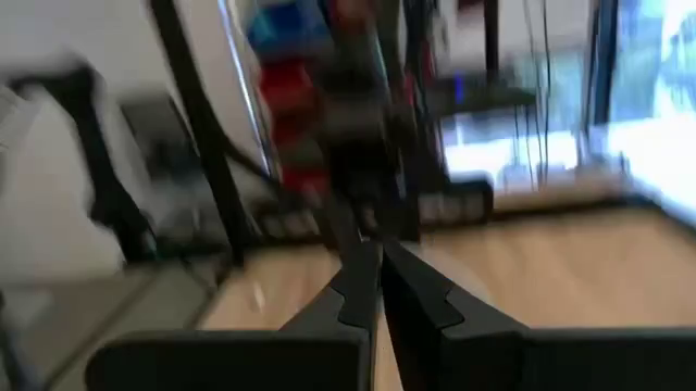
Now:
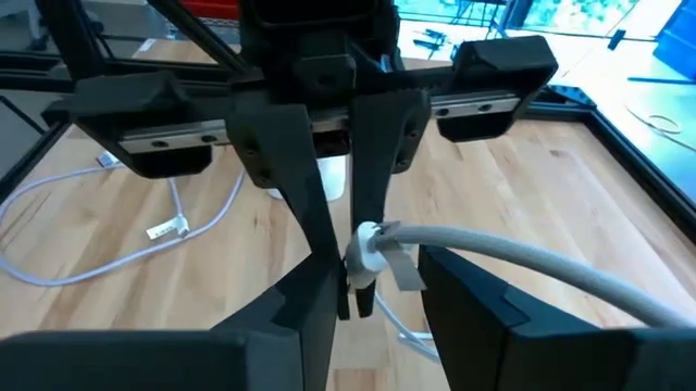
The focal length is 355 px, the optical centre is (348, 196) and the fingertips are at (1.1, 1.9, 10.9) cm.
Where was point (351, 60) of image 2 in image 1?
[376, 185]
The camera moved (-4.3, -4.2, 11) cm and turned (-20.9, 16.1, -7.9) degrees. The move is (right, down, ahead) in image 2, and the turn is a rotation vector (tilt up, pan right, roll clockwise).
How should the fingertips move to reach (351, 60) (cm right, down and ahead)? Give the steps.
In image 1: (376, 185)
Lens distortion: small
Corrected for the turn = (376, 185) rotated by (20.9, -16.1, 7.9) degrees = (284, 43)
Shift in x = 284 - 351 = -67 px
Pixels from centre = 284 - 348 = -64 px
Depth = (focal length * move right - pixels from centre * move ahead) / shift = (355 * (-4.3) - (-64) * 11) / (-67) = (-1526.5 - (-704)) / (-67) = -822.5 / (-67) = 12.3 cm
Right of the camera = (x - centre x) * depth / focal length = (351 - 348) * 12.3 / 355 = 0.1 cm
Down from the camera = (y - centre y) * depth / focal length = (60 - 196) * 12.3 / 355 = -4.7 cm
From the fingertips = (right, down, depth) - fingertips = (0.1, -4.7, 12.3) - (1.1, 1.9, 10.9) = (-1.0, -6.6, 1.4) cm
Would the fingertips close on that exact spot? no
